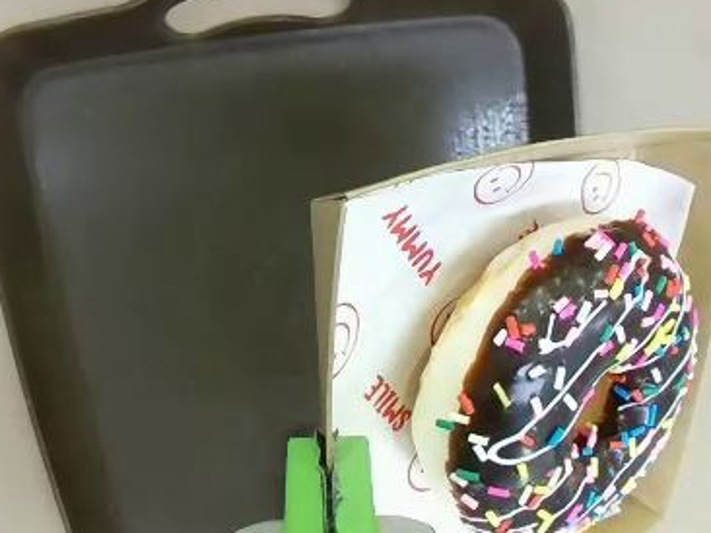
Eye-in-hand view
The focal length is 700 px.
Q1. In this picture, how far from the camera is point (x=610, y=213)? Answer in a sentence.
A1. Its depth is about 6.6 inches.

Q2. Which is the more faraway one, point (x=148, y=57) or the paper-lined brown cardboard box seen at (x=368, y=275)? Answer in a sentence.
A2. It's point (x=148, y=57).

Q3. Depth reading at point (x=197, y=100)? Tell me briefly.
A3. Somewhere near 12.7 inches.

